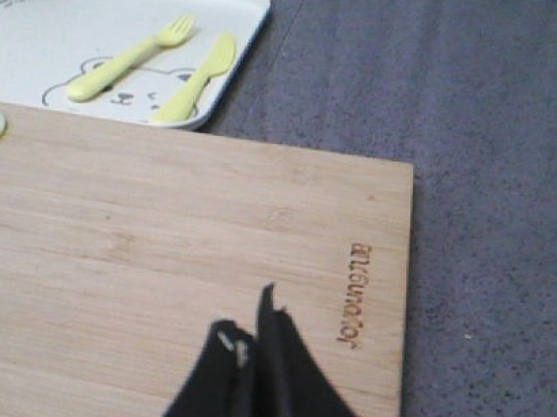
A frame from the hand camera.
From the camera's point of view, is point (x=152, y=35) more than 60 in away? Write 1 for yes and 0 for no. 0
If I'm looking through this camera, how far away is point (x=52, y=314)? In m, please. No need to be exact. 0.30
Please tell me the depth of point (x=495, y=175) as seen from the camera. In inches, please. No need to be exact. 17
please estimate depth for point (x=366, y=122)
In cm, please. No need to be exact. 48
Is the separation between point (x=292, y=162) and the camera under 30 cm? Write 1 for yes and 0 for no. 0
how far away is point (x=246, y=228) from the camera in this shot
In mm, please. 350
